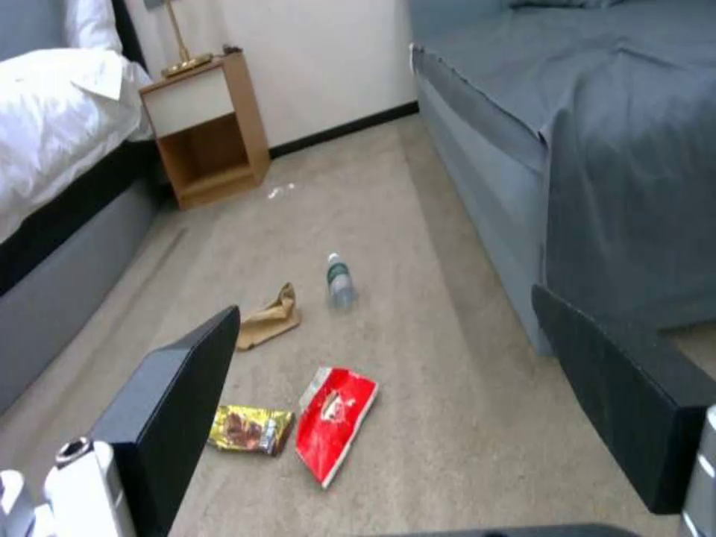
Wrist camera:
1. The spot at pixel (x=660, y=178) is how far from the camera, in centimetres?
About 44.4 cm
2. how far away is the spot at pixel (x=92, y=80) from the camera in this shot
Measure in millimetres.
About 1304 mm
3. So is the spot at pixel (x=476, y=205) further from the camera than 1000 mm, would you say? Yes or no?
No
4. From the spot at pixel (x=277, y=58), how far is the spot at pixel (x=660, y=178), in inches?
About 68.4 in
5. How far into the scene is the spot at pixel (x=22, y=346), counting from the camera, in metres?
About 0.983 m
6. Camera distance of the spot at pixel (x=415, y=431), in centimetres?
About 59.4 cm
